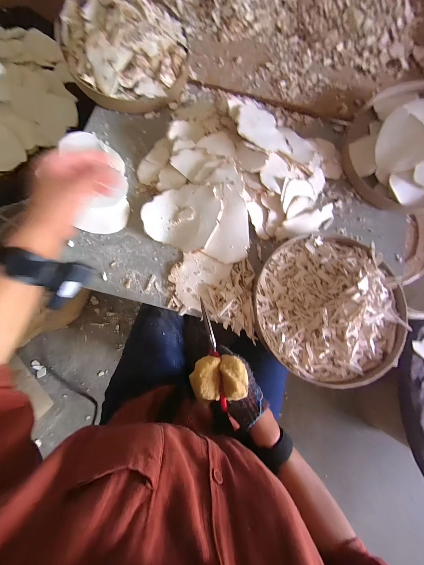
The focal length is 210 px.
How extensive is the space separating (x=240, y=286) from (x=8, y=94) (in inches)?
38.96

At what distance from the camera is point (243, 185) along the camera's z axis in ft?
1.46

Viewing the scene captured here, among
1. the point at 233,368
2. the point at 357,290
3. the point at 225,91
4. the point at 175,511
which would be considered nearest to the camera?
the point at 175,511

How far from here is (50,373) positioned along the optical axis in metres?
0.92

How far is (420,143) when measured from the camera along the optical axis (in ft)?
1.43

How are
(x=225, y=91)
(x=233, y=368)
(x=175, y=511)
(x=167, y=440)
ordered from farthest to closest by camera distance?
(x=225, y=91)
(x=233, y=368)
(x=167, y=440)
(x=175, y=511)

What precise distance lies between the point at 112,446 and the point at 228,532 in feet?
0.41

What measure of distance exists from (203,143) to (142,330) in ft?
1.47

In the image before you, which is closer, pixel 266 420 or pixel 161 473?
pixel 161 473

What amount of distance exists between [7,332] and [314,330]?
0.47m

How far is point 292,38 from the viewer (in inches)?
22.80

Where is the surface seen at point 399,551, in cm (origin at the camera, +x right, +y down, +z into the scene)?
(74.7, 107.0, 83.9)

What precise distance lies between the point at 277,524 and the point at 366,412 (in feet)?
2.94

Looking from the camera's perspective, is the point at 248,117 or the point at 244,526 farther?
the point at 248,117

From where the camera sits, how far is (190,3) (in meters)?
0.58

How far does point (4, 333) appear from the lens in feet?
0.80

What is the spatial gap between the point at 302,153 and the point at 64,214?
512mm

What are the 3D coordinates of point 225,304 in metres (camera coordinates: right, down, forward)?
(0.028, 0.045, 0.425)

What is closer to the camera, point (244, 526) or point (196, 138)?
point (244, 526)

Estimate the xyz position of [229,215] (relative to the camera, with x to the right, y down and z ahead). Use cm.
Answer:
(3.7, -14.4, 44.9)

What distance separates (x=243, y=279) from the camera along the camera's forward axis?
1.494ft

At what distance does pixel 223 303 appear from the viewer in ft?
1.41

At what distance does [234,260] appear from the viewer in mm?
452
